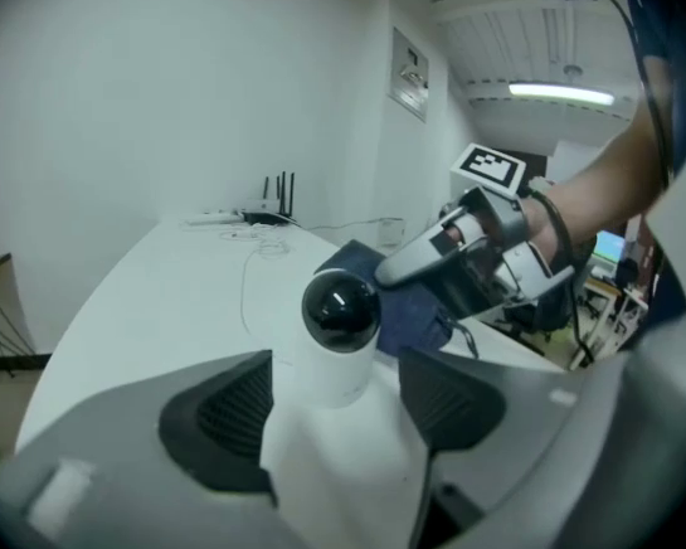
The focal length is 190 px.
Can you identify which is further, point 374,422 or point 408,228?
point 408,228

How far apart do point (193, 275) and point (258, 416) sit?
0.35 metres

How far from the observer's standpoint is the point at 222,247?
1.509ft

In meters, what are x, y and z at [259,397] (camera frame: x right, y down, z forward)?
(-0.036, 0.056, 0.074)

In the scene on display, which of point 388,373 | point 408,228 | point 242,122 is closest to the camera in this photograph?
point 388,373

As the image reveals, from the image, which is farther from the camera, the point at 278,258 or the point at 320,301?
the point at 278,258

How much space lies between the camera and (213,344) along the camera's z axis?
0.629 feet

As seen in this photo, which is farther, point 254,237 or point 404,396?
point 254,237

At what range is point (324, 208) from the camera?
1.21 metres

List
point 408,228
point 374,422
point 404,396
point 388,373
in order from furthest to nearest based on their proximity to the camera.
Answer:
point 408,228 → point 388,373 → point 374,422 → point 404,396

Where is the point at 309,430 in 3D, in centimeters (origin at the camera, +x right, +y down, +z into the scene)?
(-2.7, 13.5, 13.9)

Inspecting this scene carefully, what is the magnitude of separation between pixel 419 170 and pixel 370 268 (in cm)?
152.4

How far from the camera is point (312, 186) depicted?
1095 mm

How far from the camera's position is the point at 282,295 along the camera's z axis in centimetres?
31.4

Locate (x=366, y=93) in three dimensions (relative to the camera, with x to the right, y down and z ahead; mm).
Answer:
(176, -1139, 903)

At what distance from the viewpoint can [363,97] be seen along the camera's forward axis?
928mm

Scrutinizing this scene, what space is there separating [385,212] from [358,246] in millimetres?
1162

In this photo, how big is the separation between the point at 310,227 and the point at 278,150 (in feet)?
1.68

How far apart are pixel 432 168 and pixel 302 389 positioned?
1.84m

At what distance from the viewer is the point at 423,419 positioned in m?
0.07

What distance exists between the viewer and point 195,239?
47.9 cm

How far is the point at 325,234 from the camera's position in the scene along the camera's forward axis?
1.31 meters

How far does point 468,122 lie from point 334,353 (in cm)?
309.9
